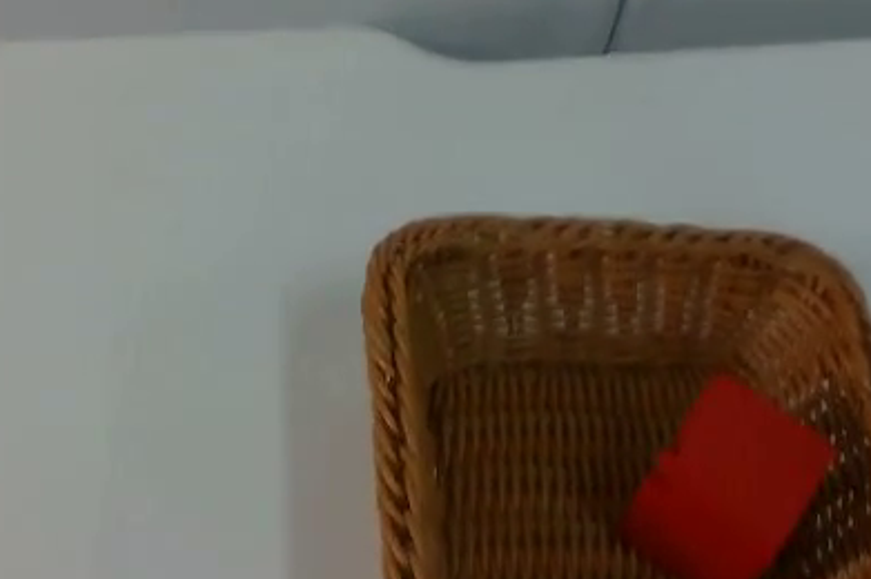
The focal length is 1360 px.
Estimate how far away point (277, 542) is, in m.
0.49
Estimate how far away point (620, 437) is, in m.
0.52
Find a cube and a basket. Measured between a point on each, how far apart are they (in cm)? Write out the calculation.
Cube: at (729, 486), depth ≈ 44.8 cm
Basket: at (410, 468), depth ≈ 43.9 cm
Difference in the image plane ≈ 10.5 cm
Depth difference = 44.8 - 43.9 = 0.9 cm
Straight-line distance = √(difference in the image plane² + depth difference²) = √(10.5² + 0.9²) = 10.5 cm
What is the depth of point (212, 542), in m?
0.49
